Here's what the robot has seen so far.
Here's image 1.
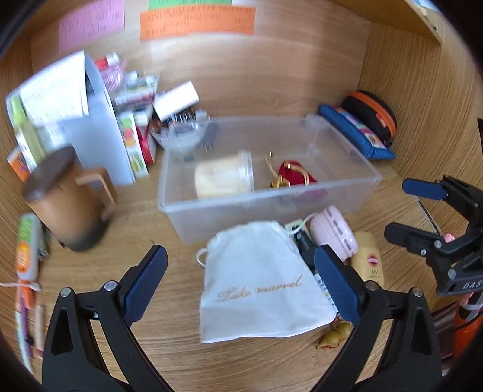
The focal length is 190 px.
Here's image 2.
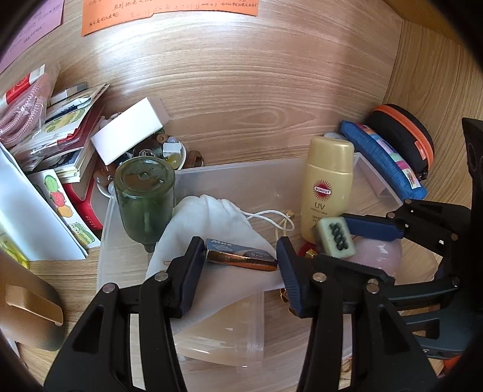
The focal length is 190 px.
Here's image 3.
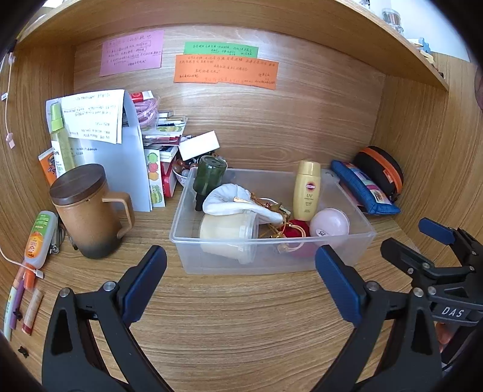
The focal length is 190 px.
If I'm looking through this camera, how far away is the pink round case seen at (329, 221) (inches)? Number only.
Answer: 9.6
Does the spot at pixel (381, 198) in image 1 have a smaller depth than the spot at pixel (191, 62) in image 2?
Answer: no
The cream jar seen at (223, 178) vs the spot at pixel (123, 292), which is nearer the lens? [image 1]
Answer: spot at pixel (123, 292)
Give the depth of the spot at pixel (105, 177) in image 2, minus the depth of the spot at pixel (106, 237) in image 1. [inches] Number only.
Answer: -1.6
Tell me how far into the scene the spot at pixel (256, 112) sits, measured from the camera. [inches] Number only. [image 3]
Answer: 14.6
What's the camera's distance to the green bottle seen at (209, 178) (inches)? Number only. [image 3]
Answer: 10.5
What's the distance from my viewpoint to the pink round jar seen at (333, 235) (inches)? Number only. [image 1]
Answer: 6.2
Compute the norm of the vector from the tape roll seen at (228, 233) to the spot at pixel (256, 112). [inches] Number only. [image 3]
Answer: 11.0
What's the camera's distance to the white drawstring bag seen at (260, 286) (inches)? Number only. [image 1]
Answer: 5.4
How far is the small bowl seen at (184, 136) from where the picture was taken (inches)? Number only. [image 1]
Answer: 10.4
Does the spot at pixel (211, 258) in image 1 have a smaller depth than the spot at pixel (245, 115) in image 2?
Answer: yes
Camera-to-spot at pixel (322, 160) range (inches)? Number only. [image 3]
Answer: 18.0
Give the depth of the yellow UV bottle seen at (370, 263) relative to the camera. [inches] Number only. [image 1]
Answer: 6.4
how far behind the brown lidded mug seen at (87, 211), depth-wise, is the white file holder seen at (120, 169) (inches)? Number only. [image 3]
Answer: 3.9
